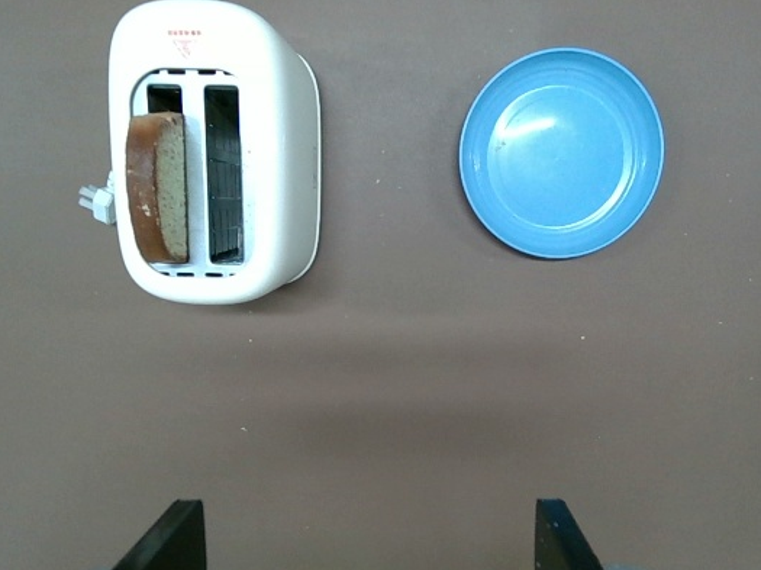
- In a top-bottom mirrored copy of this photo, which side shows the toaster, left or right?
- left
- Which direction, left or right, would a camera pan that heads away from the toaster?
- right
